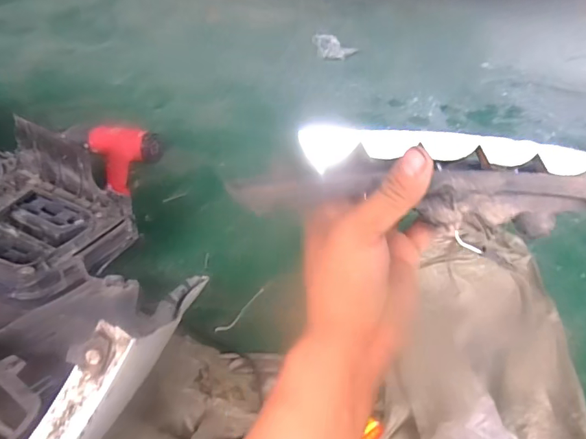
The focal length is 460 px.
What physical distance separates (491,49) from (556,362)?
3.875 ft

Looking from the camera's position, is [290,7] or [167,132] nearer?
[167,132]

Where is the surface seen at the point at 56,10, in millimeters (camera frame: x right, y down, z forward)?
(-810, -717, 1610)

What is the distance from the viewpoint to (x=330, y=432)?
24.8cm

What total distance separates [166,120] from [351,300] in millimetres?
1005

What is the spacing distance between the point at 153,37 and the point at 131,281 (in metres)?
1.123

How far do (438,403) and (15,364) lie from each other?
1.891 ft

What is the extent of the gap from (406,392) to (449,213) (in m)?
0.480

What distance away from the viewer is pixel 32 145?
917 millimetres

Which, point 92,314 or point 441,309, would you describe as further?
point 441,309

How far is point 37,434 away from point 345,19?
1.704m

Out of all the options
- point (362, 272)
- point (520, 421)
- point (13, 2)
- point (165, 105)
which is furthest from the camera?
point (13, 2)

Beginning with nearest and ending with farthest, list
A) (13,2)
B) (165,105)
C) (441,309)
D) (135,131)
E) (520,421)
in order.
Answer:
(520,421) → (441,309) → (135,131) → (165,105) → (13,2)

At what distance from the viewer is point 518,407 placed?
66.9 cm

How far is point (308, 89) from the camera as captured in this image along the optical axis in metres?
1.313

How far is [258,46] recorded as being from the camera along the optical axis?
1.535 m

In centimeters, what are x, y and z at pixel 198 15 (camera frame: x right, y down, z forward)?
(-34.3, -74.4, 168.3)

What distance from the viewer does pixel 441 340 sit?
726 mm

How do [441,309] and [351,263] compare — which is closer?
[351,263]

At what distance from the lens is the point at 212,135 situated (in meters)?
1.130

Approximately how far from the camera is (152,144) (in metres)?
1.068

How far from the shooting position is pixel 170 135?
3.623 ft

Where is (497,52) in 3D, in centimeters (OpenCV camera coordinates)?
(70.0, -57.3, 153.3)
